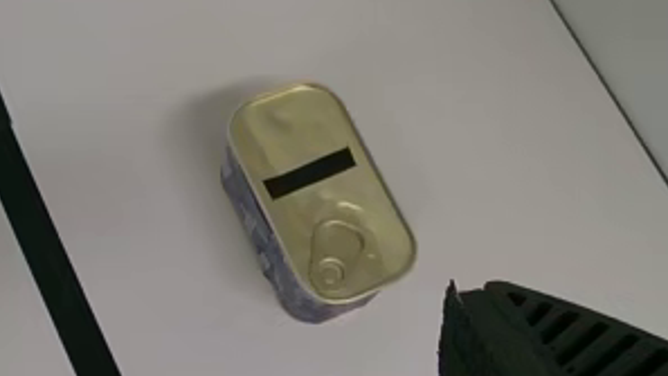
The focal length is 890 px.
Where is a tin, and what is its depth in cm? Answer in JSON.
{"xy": [320, 197], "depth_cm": 38.5}
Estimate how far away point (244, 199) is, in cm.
40.0
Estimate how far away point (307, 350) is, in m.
0.409
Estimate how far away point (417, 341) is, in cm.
41.7
